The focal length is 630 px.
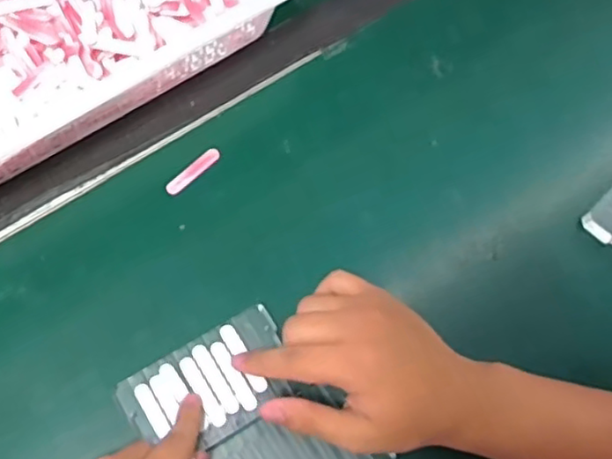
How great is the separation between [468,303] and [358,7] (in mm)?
272

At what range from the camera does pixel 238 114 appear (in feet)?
1.684

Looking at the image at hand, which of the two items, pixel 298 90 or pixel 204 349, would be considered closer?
pixel 204 349

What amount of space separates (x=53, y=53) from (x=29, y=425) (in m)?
0.277

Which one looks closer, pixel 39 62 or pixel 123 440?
pixel 123 440

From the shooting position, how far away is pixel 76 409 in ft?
1.344

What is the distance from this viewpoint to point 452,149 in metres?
0.526

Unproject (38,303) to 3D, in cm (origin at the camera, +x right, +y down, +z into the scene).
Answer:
(-19.5, 5.4, 43.3)

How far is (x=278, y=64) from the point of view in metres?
0.538

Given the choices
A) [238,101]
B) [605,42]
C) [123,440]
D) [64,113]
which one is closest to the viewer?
[123,440]

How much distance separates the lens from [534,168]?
0.533m

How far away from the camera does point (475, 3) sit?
0.581 m

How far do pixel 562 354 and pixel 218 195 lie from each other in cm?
27.1

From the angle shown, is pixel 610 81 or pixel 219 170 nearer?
pixel 219 170

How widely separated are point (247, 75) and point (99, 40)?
0.404 feet

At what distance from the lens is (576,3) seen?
0.600 m

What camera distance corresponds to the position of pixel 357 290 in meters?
0.424

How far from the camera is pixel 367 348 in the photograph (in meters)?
0.371

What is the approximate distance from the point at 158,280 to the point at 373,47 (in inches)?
10.51

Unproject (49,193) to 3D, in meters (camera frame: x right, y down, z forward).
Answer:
(-0.200, -0.029, 0.470)

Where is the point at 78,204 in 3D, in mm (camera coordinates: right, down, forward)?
(-174, -19, 464)

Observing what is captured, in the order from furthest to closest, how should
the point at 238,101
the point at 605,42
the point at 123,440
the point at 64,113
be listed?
1. the point at 605,42
2. the point at 238,101
3. the point at 64,113
4. the point at 123,440

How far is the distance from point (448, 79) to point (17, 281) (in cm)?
37.7
